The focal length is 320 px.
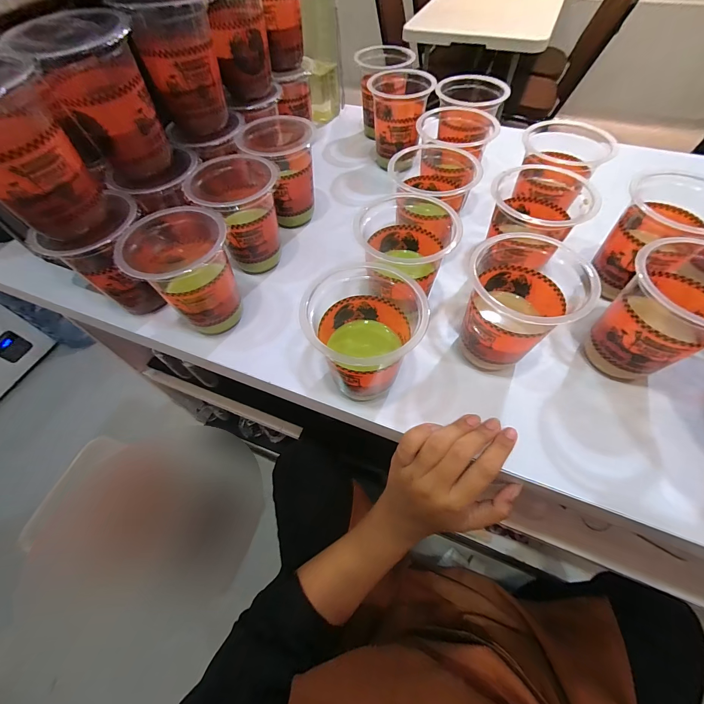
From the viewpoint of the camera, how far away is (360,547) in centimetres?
33.1

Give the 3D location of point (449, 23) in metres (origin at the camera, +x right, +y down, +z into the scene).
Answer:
(0.461, -1.550, 1.495)

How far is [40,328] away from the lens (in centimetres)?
126.8

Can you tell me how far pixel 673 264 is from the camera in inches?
11.34

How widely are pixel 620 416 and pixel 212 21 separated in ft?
1.873

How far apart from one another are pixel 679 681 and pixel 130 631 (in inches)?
56.49

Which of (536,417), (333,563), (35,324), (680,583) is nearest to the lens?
(536,417)

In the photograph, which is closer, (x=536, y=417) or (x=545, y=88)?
(x=536, y=417)

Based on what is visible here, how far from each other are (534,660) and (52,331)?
1803 millimetres

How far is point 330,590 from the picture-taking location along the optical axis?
32.6 cm

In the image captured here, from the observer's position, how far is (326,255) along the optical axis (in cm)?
41.2

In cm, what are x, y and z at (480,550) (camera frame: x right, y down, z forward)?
(38.0, 58.5, 93.3)

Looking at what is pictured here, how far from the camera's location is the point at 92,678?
3.292ft

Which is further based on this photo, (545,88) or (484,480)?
(545,88)

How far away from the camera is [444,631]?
0.393 metres

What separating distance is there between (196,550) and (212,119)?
1.400m

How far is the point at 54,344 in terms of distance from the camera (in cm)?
136.3

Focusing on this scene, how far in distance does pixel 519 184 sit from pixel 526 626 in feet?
2.135

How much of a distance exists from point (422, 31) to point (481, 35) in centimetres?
27.9

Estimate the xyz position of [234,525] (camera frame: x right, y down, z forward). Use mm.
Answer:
(-471, 695, 1269)

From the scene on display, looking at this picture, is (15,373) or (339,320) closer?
(339,320)

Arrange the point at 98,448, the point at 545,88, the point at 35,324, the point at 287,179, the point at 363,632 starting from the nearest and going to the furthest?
the point at 287,179 → the point at 363,632 → the point at 98,448 → the point at 35,324 → the point at 545,88

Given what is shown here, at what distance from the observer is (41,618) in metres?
1.009
